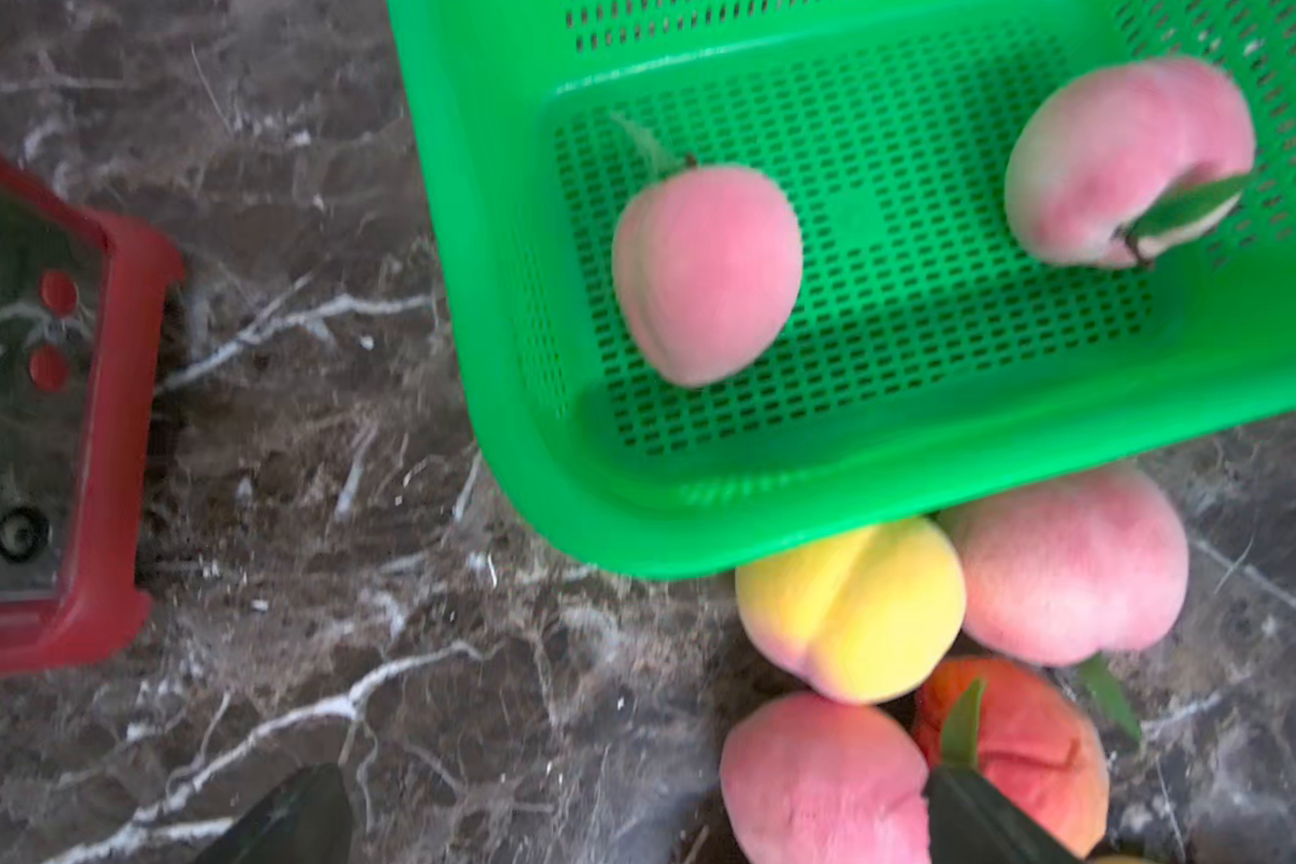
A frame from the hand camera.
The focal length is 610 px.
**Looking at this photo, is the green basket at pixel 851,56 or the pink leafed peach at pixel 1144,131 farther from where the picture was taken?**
The green basket.

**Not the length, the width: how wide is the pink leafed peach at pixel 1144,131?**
5.8 cm.

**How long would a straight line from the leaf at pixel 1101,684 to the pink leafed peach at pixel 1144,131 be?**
19.9 cm.

